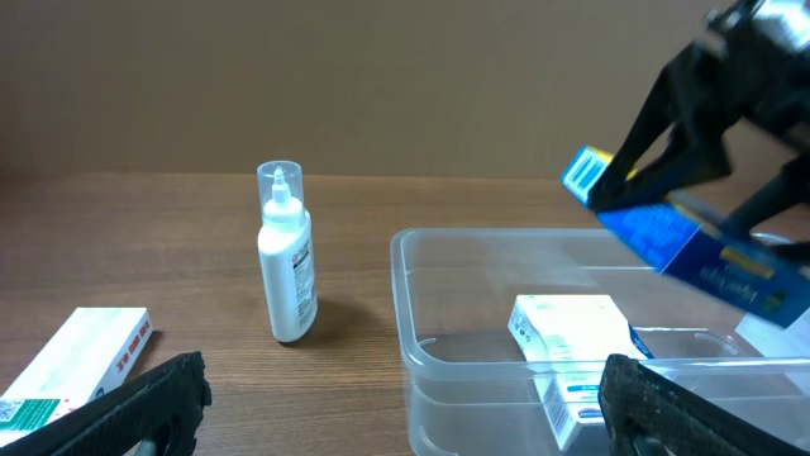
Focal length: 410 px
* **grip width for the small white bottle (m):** 0.038
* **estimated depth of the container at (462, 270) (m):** 0.315
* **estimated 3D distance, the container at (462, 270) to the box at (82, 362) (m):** 0.270
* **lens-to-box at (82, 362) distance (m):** 0.272
